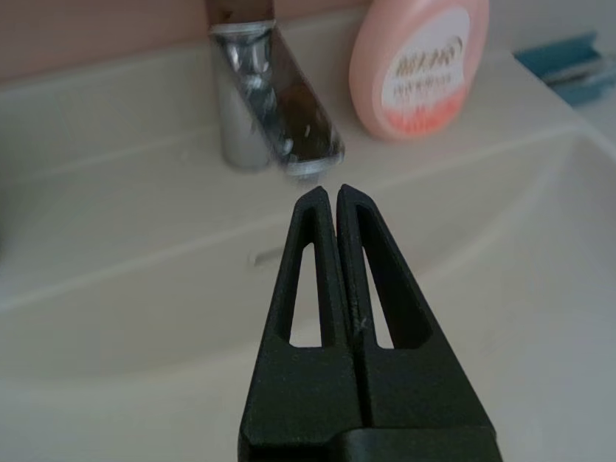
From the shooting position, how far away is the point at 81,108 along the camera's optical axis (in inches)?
13.87

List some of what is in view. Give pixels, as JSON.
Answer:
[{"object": "faucet", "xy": [267, 100]}]

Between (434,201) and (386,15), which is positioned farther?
(434,201)

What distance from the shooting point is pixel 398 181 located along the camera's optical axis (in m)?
0.40

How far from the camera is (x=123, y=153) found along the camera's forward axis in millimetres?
396

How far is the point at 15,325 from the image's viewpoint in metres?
0.32

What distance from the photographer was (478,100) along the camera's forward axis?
17.70 inches

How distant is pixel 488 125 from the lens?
0.43 metres

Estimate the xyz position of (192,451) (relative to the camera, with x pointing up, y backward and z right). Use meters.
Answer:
(-0.174, -0.372, -0.092)

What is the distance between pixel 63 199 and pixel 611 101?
56.1cm

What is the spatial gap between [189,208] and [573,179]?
0.34 m

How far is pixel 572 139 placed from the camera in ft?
1.43

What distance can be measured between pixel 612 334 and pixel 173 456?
0.37 metres

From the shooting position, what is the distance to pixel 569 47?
511mm

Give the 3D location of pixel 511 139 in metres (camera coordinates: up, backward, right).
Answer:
(0.082, -0.423, 0.179)

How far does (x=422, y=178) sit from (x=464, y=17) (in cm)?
12.8

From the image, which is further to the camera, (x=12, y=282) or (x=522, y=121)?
(x=522, y=121)

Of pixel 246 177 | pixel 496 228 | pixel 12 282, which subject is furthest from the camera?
pixel 496 228
